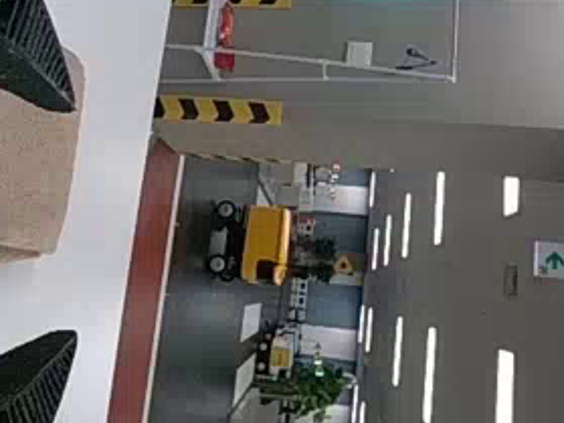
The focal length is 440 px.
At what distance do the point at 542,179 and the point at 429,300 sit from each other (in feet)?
14.291

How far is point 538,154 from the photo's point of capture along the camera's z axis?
2.464 m

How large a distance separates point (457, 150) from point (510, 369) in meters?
2.330

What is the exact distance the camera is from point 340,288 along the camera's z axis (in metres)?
14.503

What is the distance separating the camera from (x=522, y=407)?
3578 mm

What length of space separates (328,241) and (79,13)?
14.509m

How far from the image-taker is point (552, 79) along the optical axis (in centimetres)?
219.6

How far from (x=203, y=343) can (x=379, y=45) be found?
3.085 meters

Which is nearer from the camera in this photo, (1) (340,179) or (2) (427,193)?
(2) (427,193)

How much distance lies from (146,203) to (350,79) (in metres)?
1.379

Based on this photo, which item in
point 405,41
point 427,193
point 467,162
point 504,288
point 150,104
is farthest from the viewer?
point 427,193

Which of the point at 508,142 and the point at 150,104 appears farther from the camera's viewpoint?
the point at 508,142

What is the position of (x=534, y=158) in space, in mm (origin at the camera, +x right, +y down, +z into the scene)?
(1394, -291, 2537)

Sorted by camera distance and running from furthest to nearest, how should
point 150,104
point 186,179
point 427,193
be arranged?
1. point 427,193
2. point 186,179
3. point 150,104

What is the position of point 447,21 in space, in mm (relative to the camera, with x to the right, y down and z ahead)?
(834, -964, 2299)

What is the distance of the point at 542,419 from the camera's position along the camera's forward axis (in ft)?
10.646

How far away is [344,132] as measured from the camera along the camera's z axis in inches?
94.87

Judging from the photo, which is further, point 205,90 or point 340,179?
point 340,179

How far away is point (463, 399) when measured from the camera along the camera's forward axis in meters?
4.954

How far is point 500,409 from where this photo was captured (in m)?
3.887

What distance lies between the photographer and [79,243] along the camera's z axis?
47.4 cm

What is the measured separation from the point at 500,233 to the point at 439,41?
2.730 metres

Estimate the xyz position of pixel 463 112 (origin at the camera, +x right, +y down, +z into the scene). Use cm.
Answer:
(87.4, -47.9, 219.8)
